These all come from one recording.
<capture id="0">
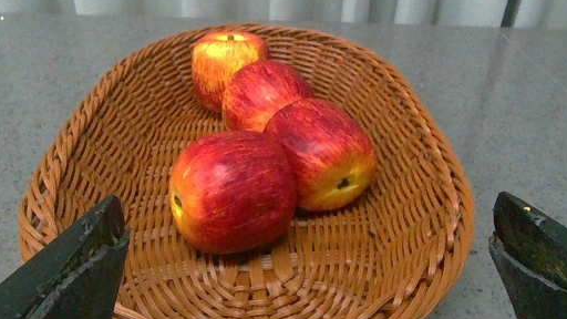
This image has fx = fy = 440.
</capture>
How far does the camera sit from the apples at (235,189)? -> 230 mm
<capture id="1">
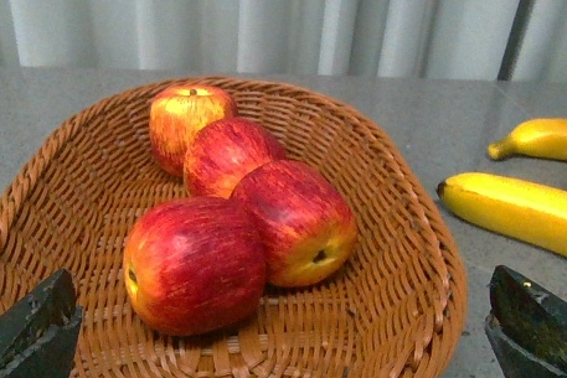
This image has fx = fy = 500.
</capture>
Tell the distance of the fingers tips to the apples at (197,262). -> 131 mm
